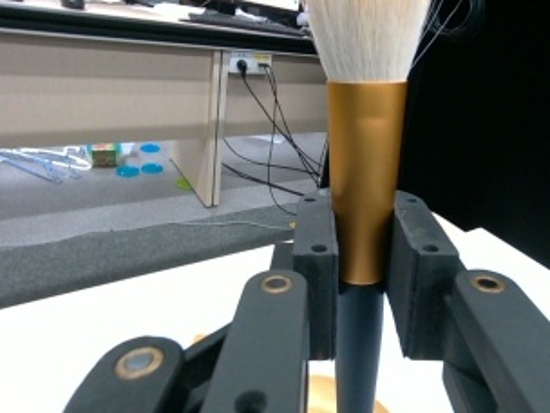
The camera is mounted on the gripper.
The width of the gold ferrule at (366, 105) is 16 mm.
